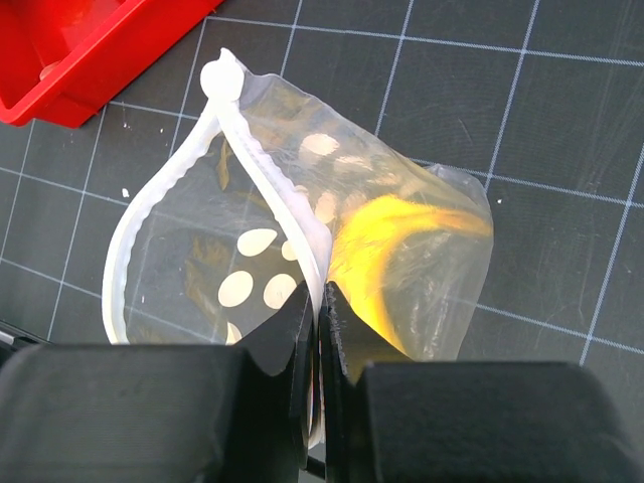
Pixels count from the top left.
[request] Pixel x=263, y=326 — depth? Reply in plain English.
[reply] I'd estimate 9.4 centimeters.
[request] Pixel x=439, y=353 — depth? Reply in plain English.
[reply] I'd estimate 33.2 centimeters.
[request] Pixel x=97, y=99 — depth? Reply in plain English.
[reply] I'd estimate 42.8 centimeters.
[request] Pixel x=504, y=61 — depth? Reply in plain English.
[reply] I'd estimate 33.2 centimeters.
